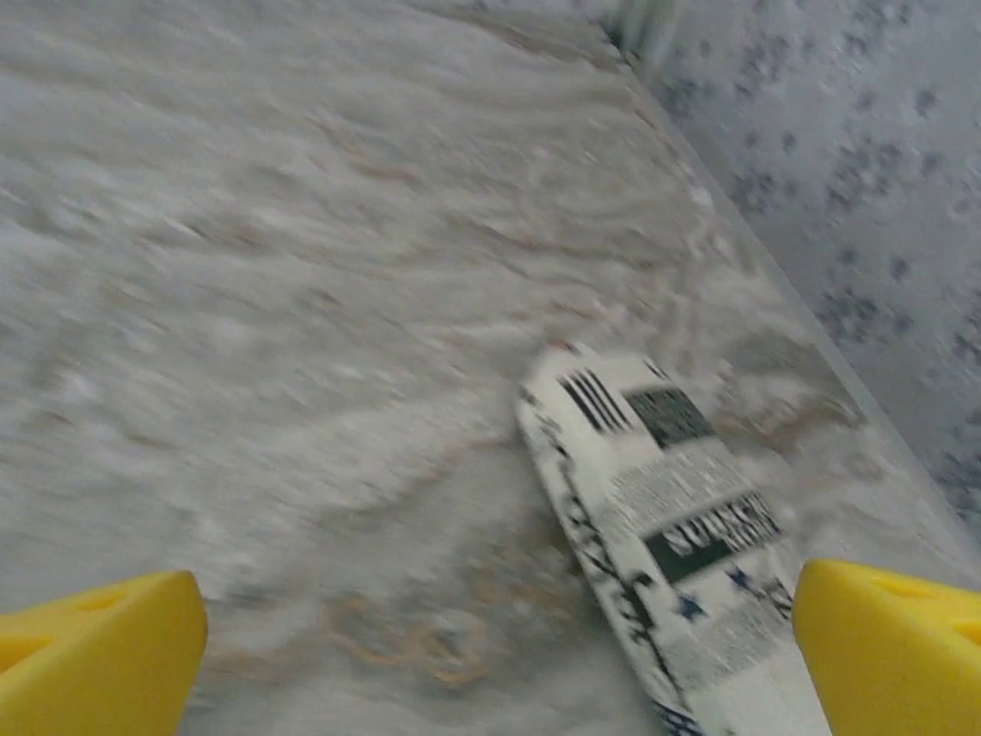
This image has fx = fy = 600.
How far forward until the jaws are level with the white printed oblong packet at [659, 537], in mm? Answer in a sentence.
The along-axis distance from the fingertips to the white printed oblong packet at [659, 537] works out to 63 millimetres.
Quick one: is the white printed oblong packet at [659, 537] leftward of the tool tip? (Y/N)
N
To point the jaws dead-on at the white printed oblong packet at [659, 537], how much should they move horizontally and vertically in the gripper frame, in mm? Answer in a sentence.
The sideways and vertical offset from the gripper's axis to the white printed oblong packet at [659, 537] is 46 millimetres to the right and 43 millimetres down.
